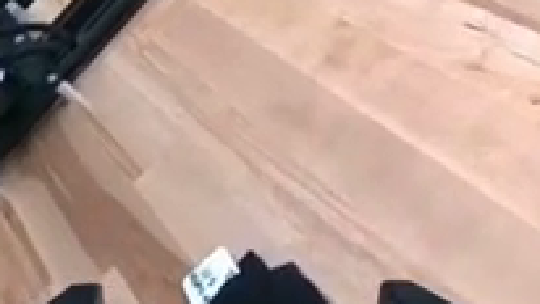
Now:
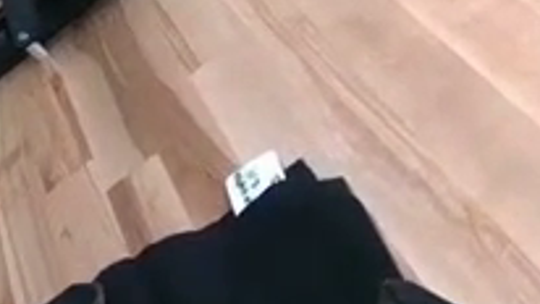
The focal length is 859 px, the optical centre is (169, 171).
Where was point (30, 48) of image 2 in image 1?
out of view
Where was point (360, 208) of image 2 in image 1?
[313, 290]
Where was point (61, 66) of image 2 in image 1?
[9, 193]
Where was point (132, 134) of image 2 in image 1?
[87, 251]
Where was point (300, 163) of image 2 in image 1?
[250, 255]
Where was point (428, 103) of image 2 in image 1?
[361, 176]
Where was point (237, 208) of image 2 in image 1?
out of view
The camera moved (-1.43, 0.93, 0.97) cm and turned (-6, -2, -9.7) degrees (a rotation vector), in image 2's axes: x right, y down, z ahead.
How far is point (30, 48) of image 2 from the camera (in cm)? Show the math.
Match in image 1: out of view, so can't triangulate
Depth by eye ≈ 74.6 cm
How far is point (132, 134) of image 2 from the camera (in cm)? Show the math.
Match in image 1: (87, 251)
Lens distortion: small
With the camera's turn undone = (87, 251) rotated by (6, 2, 9.7) degrees = (113, 149)
Disparity in x = 113 - 132 = -19 px
Pixels from centre = 113 - 169 = -56 px
Depth = (focal length * move right - pixels from centre * move ahead) / disparity = (859 * (-1.43) - (-56) * 0.97) / (-19) = (-1228.37 - (-54.32)) / (-19) = -1174.05 / (-19) = 61.8 cm
